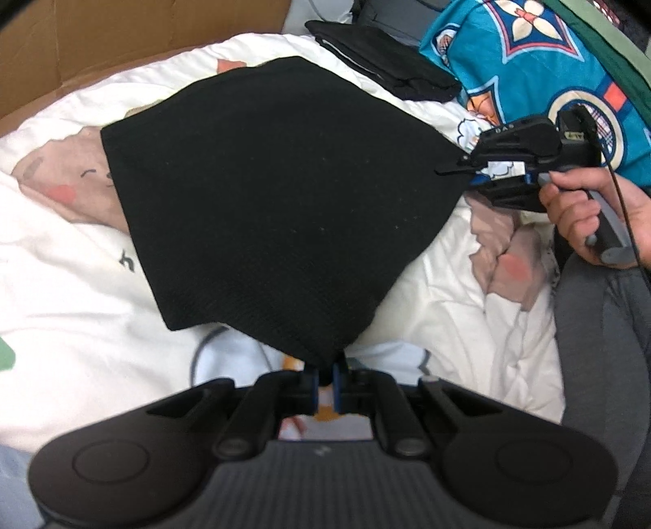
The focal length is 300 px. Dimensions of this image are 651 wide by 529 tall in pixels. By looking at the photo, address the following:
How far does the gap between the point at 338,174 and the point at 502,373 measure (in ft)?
0.677

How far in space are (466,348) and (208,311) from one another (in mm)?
170

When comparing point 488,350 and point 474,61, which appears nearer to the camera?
point 488,350

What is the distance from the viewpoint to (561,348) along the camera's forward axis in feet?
0.802

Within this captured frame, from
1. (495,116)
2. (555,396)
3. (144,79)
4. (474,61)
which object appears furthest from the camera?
(495,116)

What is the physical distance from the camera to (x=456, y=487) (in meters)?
0.044

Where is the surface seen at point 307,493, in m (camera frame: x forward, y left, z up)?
(0.045, 0.003, -0.037)

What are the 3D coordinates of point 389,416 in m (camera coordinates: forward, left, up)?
(0.074, -0.018, -0.034)

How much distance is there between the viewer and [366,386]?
102 mm

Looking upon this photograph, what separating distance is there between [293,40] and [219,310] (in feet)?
1.811

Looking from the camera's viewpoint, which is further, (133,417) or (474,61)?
(474,61)

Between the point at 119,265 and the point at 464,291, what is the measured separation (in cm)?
27.0

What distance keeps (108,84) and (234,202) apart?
0.996 ft

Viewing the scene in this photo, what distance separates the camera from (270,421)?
0.073 meters

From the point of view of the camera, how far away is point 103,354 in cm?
14.2

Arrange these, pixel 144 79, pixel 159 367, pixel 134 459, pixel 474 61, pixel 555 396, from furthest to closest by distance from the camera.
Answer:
pixel 474 61, pixel 144 79, pixel 555 396, pixel 159 367, pixel 134 459

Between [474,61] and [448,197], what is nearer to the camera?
[448,197]

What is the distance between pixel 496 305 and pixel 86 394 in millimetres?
323

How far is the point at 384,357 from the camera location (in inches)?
7.34

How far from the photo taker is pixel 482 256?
277 millimetres

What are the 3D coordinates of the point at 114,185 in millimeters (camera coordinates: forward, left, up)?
(184, 164, 79)

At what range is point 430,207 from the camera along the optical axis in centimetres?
26.4

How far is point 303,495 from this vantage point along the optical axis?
0.044 metres
